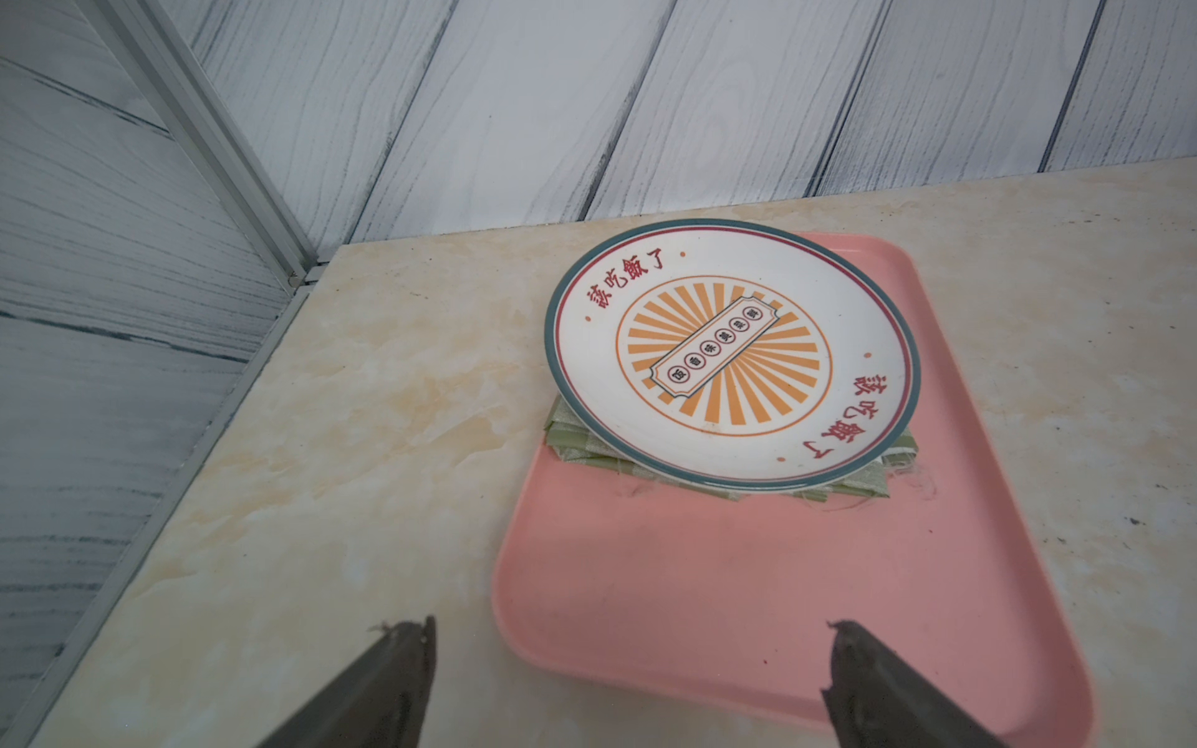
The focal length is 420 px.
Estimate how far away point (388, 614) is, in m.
0.18
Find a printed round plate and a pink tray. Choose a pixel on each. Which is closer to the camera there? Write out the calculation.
Printed round plate: pixel (733, 356), depth ~ 23.6 cm
Pink tray: pixel (667, 590), depth ~ 17.7 cm
Comparison: 17.7 < 23.6
Answer: pink tray
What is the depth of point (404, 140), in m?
0.36
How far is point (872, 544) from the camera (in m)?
0.18
